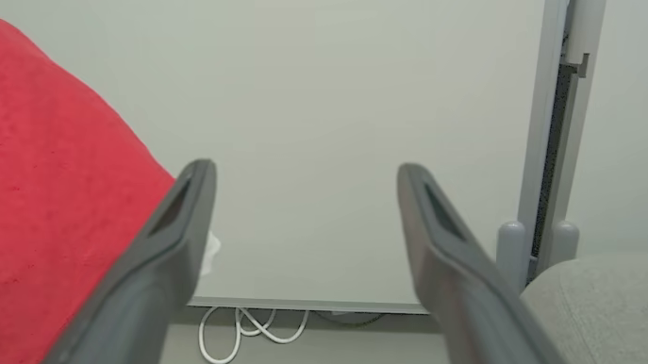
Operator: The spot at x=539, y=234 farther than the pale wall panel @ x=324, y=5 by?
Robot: 12.8 cm
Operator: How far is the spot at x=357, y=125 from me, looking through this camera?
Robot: 68.1 cm
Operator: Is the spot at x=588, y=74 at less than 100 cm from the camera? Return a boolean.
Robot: true
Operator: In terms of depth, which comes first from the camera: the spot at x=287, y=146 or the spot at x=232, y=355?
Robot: the spot at x=287, y=146
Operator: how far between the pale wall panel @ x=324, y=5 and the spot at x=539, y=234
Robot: 48.7 cm
